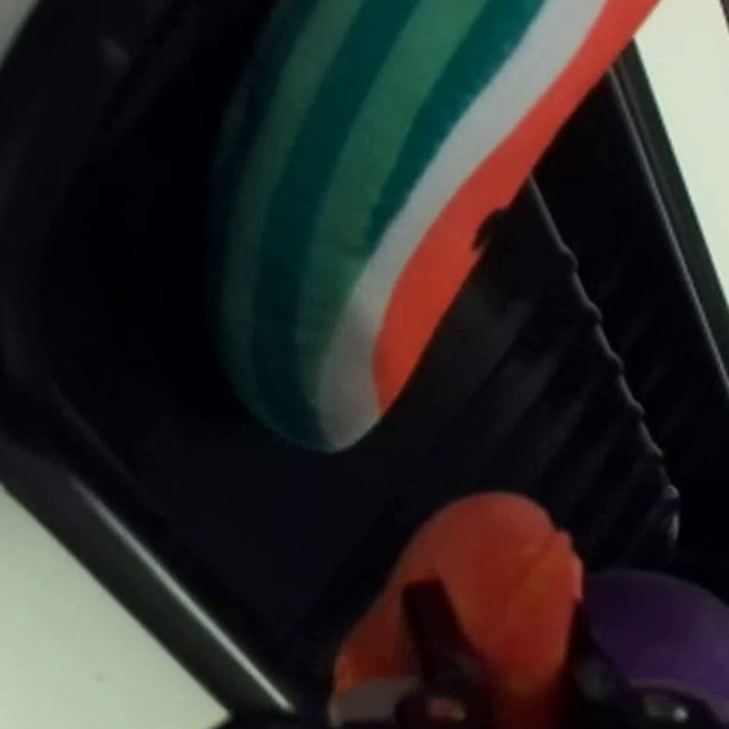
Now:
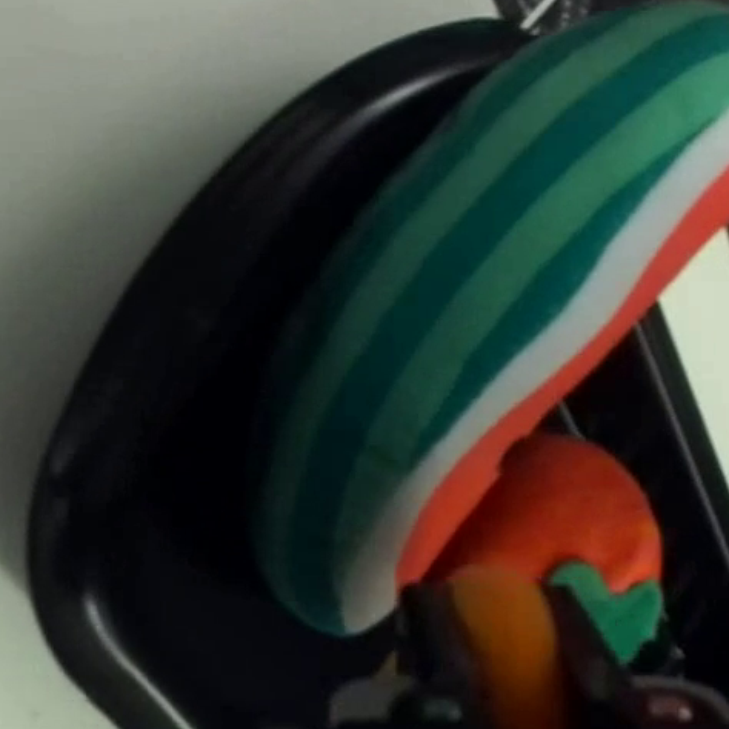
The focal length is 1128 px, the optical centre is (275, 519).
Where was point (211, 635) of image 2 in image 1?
[161, 455]
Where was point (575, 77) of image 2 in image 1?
out of view
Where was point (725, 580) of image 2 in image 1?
[722, 412]
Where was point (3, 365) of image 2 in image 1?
out of view
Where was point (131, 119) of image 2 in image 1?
out of view
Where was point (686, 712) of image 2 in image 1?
on the gripper
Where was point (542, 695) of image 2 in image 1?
on the gripper
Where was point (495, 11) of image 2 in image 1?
out of view
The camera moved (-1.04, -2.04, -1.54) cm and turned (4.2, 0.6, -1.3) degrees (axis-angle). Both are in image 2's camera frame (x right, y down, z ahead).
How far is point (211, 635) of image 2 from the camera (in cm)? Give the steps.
In image 1: (161, 455)
Lens distortion: small
Without the rotation = (161, 455) rotated by (-4.2, -0.6, 1.3) degrees = (150, 535)
Parallax in y = 535 - 635 = -100 px
Pixels from centre = 535 - 519 = 16 px
Depth = (focal length · move down - pixels from centre · move ahead) / parallax = (1128 · (-2.04) - 16 · (-1.54)) / (-100) = (-2301.12 - (-24.64)) / (-100) = -2276.48 / (-100) = 22.8 cm
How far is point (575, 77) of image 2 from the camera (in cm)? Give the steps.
In image 1: out of view, so can't triangulate
Estimated depth ≈ 17.5 cm
